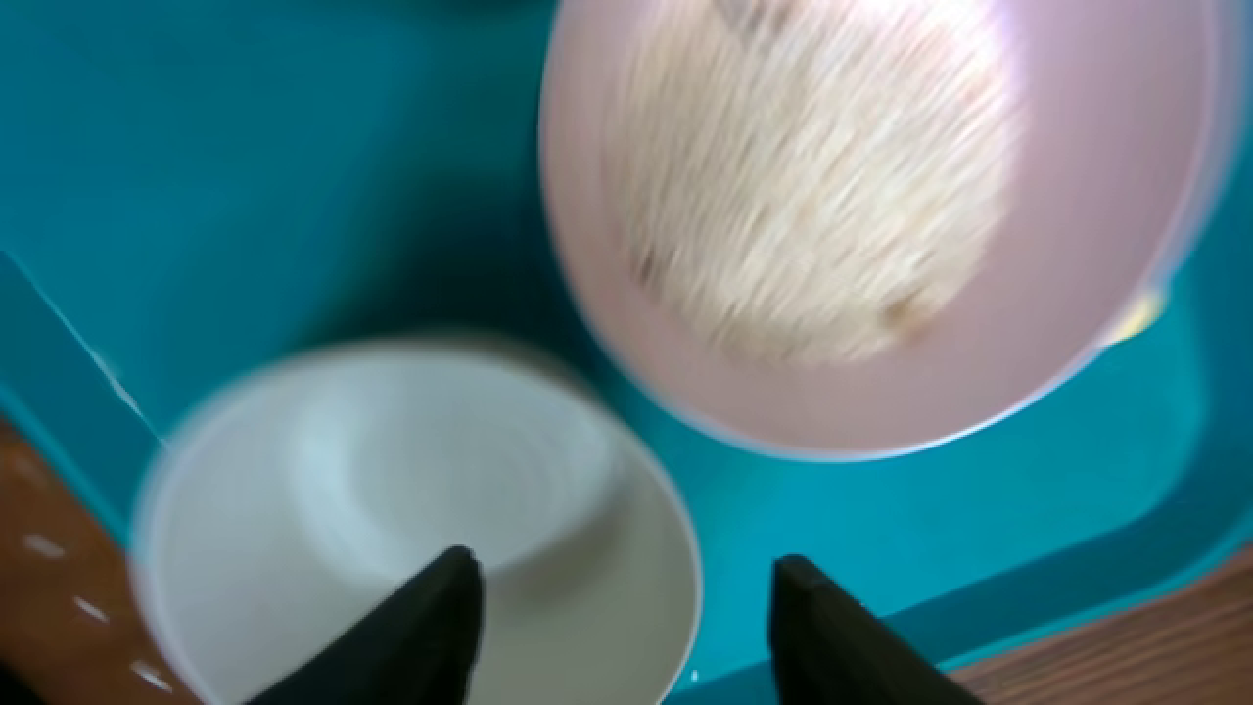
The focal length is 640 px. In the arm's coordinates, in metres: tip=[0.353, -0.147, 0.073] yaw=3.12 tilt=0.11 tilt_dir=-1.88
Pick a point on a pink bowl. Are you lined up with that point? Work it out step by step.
Pink bowl: at (1124, 61)
Spot straight below the gripper: (616, 388)
Gap right in the picture ≈ 0.094 m
Gap up in the picture ≈ 0.076 m
Picture right, in the arm's axes = (cos(yaw), sin(yaw)) = (cos(3.12), sin(3.12)) = (-1.000, 0.022)
Picture up, in the arm's axes = (-sin(yaw), cos(yaw)) = (-0.022, -1.000)
Move = gap right × picture right + gap up × picture up = 0.094 × (-1.000, 0.022) + 0.076 × (-0.022, -1.000) = (-0.096, -0.074) m
New position = tip + move = (0.353, -0.147) + (-0.096, -0.074) = (0.257, -0.221) m
Length of the move = √((-0.096)² + (-0.074)²) = 0.121 m
Lined up (within 0.02 m)? 0.121 ≥ 0.02, so no
